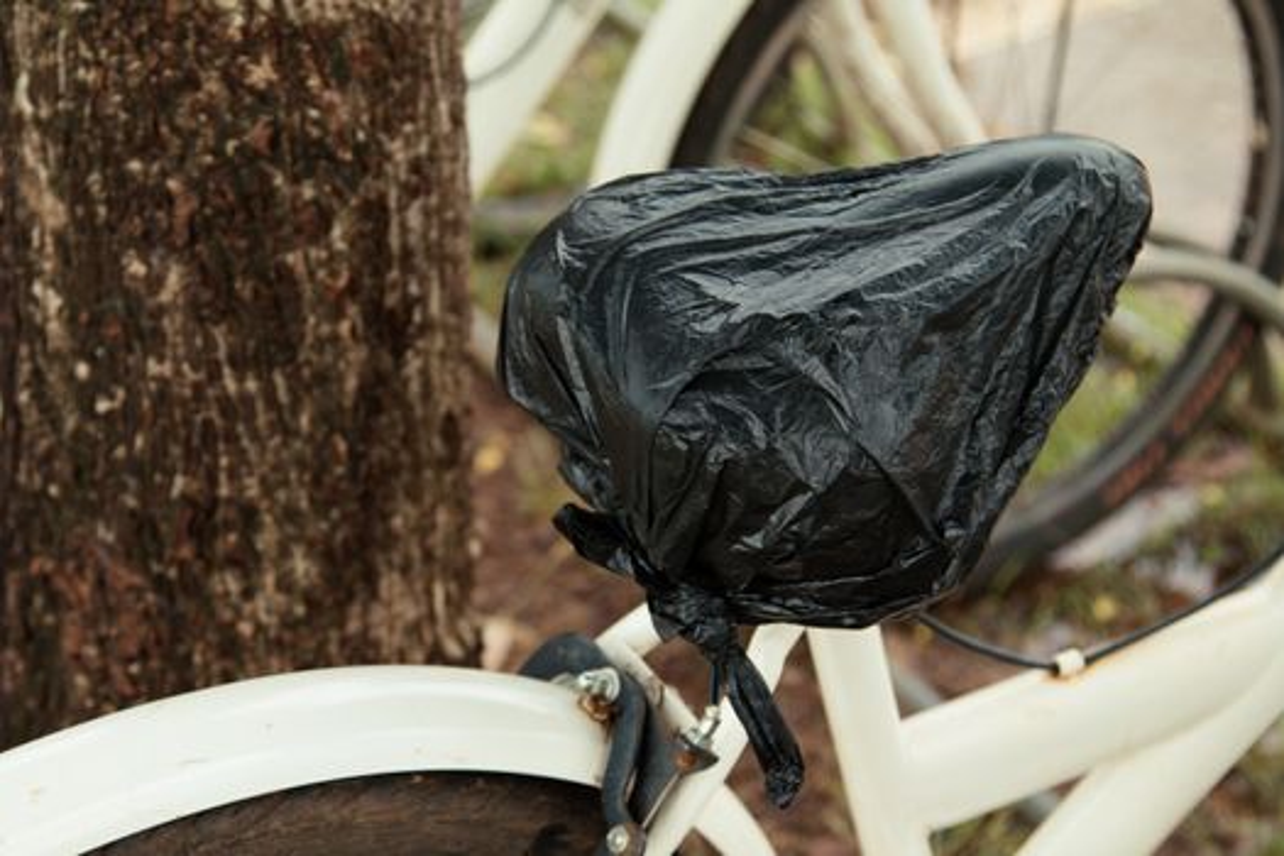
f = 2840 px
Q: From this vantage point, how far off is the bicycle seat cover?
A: Around 44.2 inches
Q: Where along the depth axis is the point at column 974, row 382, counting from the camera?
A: Around 45.2 inches
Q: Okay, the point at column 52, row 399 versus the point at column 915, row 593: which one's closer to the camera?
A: The point at column 915, row 593
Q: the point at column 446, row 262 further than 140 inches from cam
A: No
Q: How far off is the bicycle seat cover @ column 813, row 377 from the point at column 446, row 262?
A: Around 15.1 inches
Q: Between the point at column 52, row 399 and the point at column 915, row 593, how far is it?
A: Around 18.9 inches
